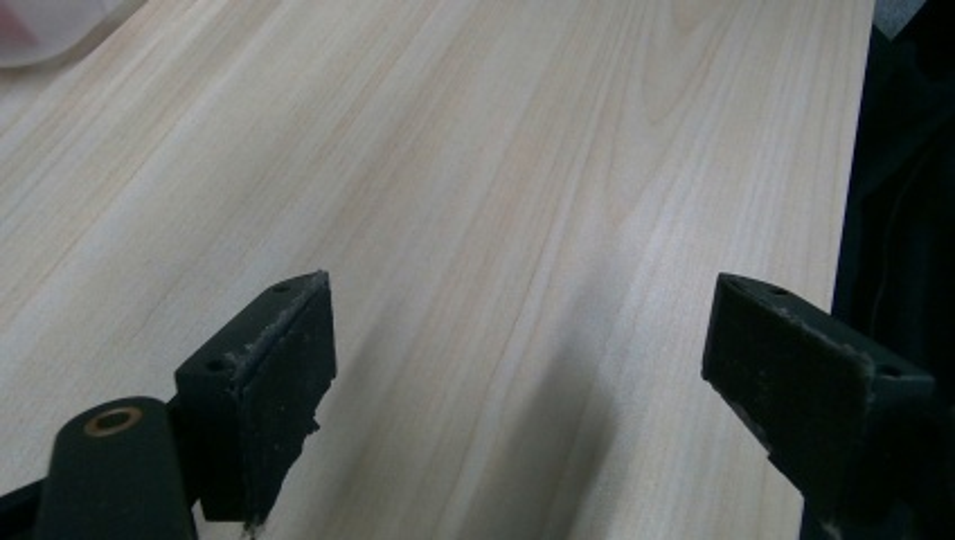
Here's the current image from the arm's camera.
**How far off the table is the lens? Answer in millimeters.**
The camera is at 123 millimetres.

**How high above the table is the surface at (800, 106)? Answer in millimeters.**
It's 0 millimetres up.

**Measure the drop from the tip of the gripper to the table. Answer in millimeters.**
The drop is 16 millimetres.

